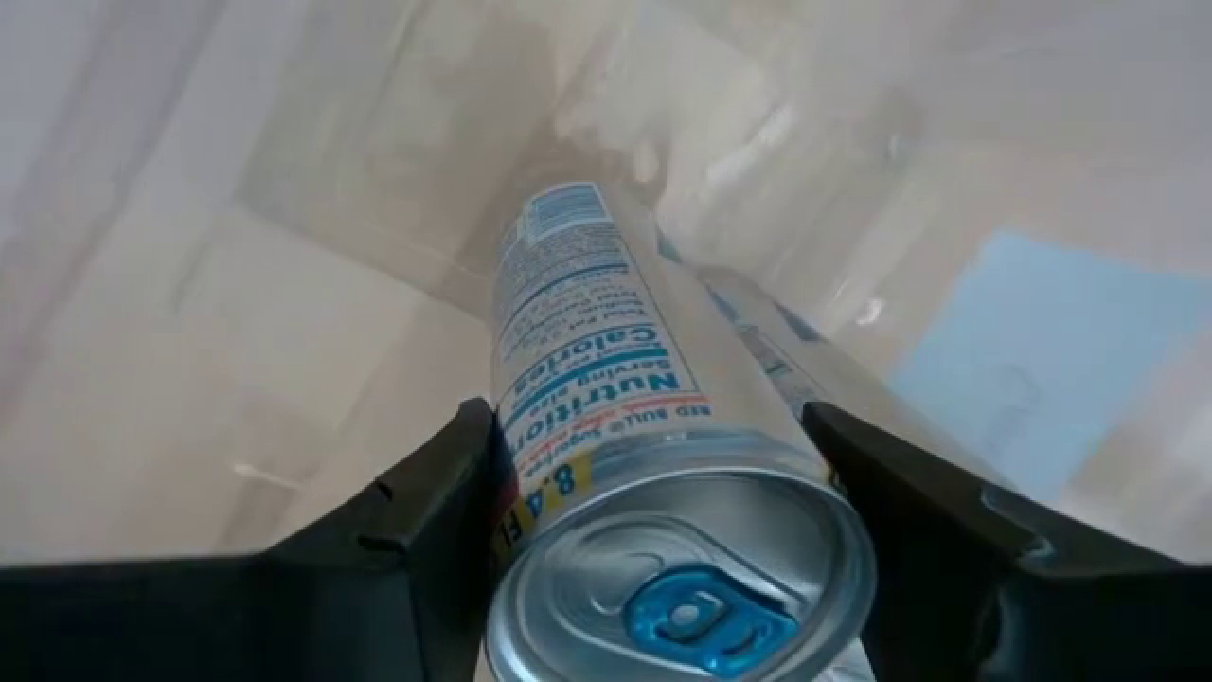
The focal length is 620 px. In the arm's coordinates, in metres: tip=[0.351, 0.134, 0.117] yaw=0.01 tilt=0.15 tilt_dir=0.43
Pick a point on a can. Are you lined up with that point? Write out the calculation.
Can: at (684, 546)
Spot straight below the gripper: (662, 443)
Offset right in the picture ≈ -0.004 m
Offset up in the picture ≈ 0.001 m
Picture right, in the arm's axes = (cos(yaw), sin(yaw)) = (cos(0.01), sin(0.01)) = (1.000, 0.010)
Picture up, in the arm's axes = (-sin(yaw), cos(yaw)) = (-0.010, 1.000)
Move = offset right × picture right + offset up × picture up = -0.004 × (1.000, 0.010) + 0.001 × (-0.010, 1.000) = (-0.004, 0.001) m
New position = tip + move = (0.351, 0.134) + (-0.004, 0.001) = (0.347, 0.135) m
Distance to move = √((-0.004)² + 0.001²) = 0.004 m
Lined up (within 0.02 m)? 0.004 < 0.02, so yes
